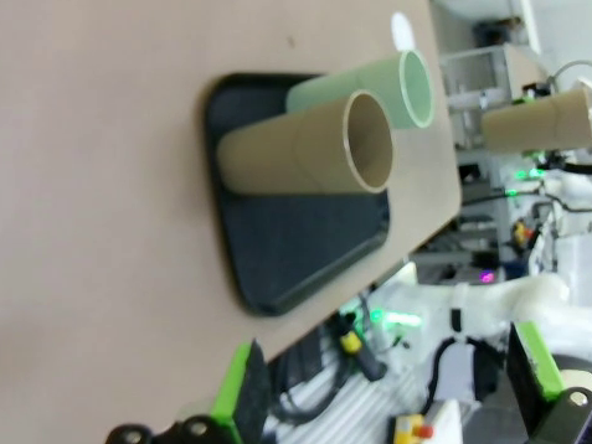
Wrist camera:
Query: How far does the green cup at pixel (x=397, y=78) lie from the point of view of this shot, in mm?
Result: Approx. 447 millimetres
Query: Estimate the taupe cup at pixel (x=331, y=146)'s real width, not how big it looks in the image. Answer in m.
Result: Approx. 0.072 metres
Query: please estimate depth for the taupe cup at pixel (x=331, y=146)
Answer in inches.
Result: Approx. 13.8 inches
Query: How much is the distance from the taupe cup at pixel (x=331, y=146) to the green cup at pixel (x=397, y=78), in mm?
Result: Approx. 138 millimetres
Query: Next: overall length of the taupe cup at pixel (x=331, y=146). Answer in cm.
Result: Approx. 16.8 centimetres
